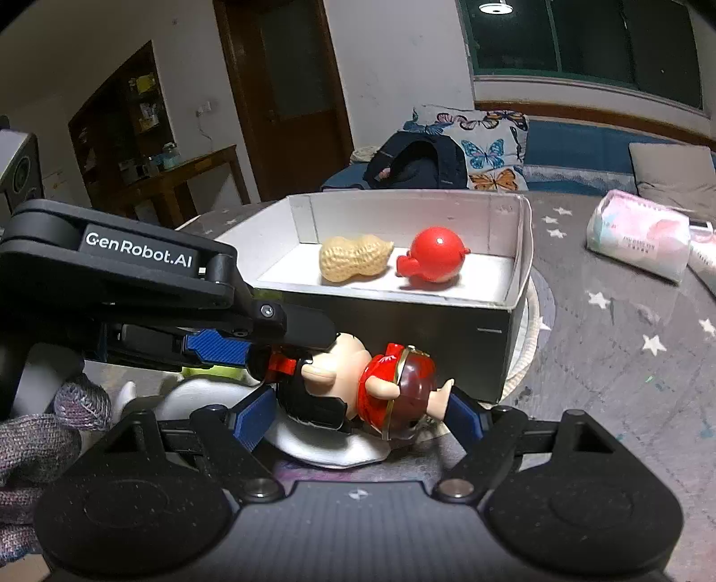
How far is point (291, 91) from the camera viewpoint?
2.038 meters

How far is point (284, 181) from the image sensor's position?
8.145 ft

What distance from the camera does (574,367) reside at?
0.190m

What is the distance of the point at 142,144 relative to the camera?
2571mm

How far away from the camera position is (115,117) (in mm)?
2582

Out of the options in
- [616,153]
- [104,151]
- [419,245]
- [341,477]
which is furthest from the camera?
[104,151]

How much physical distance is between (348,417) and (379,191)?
10.09 inches

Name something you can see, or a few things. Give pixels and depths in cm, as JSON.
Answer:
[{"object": "butterfly pillow", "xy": [487, 147], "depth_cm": 133.3}, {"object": "white plate", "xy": [331, 452], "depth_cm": 16.8}, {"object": "box", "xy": [380, 331], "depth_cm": 18.7}, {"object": "grey star-patterned blanket", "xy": [626, 358], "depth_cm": 18.1}, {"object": "dark backpack", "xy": [416, 161], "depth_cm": 121.6}]

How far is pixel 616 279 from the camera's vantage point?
10.00 inches

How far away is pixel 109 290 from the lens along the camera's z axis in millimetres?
81

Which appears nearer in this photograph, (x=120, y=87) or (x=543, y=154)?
(x=543, y=154)

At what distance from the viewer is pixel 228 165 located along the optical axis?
232.1cm

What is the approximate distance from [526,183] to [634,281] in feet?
5.005

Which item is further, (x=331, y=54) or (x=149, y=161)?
(x=149, y=161)

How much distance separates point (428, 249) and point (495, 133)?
143.5cm

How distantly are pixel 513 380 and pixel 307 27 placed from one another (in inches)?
100.67

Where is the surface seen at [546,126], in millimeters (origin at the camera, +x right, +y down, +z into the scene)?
(991, -960, 1334)

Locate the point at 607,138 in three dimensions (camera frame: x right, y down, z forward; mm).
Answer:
(1340, -924, 1217)
